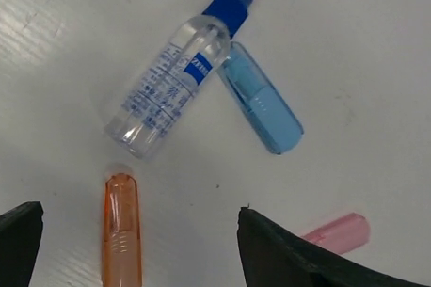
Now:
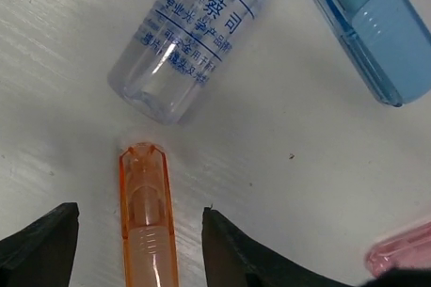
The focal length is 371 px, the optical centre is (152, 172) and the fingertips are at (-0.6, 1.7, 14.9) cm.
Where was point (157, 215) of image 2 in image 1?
[129, 223]
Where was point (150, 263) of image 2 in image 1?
[120, 260]
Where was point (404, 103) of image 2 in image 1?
[282, 152]
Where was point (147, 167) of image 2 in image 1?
[124, 189]
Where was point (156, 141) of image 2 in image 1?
[130, 172]
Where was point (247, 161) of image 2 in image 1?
[189, 188]
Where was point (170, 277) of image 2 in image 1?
[136, 272]
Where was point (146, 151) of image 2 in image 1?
[124, 179]
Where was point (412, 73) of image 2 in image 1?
[285, 135]
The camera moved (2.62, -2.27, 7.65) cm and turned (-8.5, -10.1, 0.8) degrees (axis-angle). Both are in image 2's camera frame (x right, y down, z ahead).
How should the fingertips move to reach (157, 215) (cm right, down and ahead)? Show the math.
Same point in image 1: (129, 223)
Lens distortion: small
Corrected for the turn = (129, 223) rotated by (8.5, 10.1, -0.8) degrees = (195, 167)
Parallax in y = 167 − 215 = -48 px
Pixels from centre = 167 − 172 = -5 px
Depth = (focal length × move down − pixels from centre × move ahead) / parallax = (371 × (-2.27) − (-5) × 7.65) / (-48) = (-842.17 − (-38.25)) / (-48) = -803.92 / (-48) = 16.7 cm
Right of the camera = (x − centre x) × depth / focal length = (157 − 152) × 16.7 / 371 = 0.2 cm
Down from the camera = (y − centre y) × depth / focal length = (215 − 172) × 16.7 / 371 = 1.9 cm
From the fingertips = (right, down, depth) − fingertips = (0.2, 1.9, 16.7) − (-0.6, 1.7, 14.9) = (0.8, 0.2, 1.8) cm
Between the fingers? maybe
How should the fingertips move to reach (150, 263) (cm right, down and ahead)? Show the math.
Same point in image 1: (120, 260)
Lens distortion: small
Corrected for the turn = (120, 260) rotated by (8.5, 10.1, -0.8) degrees = (186, 203)
Parallax in y = 203 − 263 = -60 px
Pixels from centre = 203 − 172 = 31 px
Depth = (focal length × move down − pixels from centre × move ahead) / parallax = (371 × (-2.27) − 31 × 7.65) / (-60) = (-842.17 − 237.15) / (-60) = -1079.32 / (-60) = 18.0 cm
Right of the camera = (x − centre x) × depth / focal length = (150 − 152) × 18.0 / 371 = -0.1 cm
Down from the camera = (y − centre y) × depth / focal length = (263 − 172) × 18.0 / 371 = 4.4 cm
From the fingertips = (right, down, depth) − fingertips = (-0.1, 4.4, 18.0) − (-0.6, 1.7, 14.9) = (0.5, 2.7, 3.1) cm
Between the fingers? no
